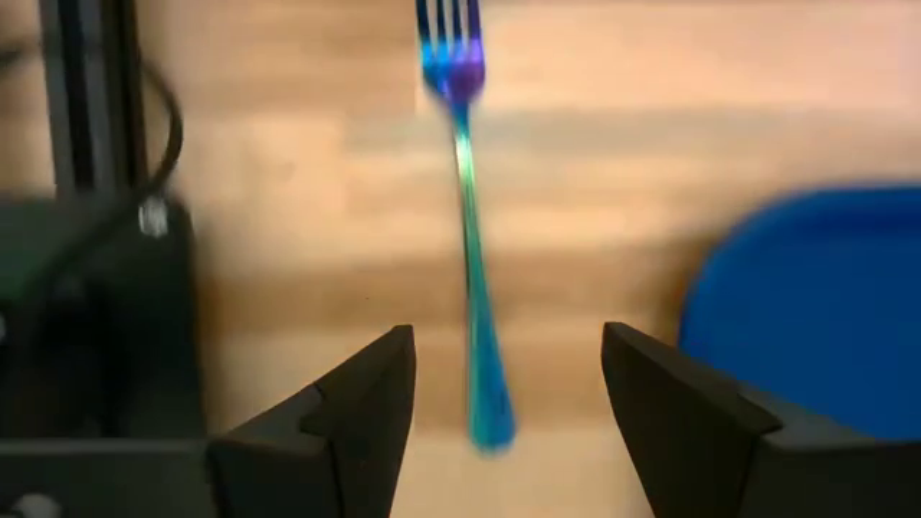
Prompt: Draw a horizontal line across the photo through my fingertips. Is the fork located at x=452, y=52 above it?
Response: Yes.

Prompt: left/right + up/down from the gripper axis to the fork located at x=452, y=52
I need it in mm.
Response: Left: 15 millimeters, up: 71 millimeters.

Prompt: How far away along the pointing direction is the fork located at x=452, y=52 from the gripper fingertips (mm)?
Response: 107 millimeters.

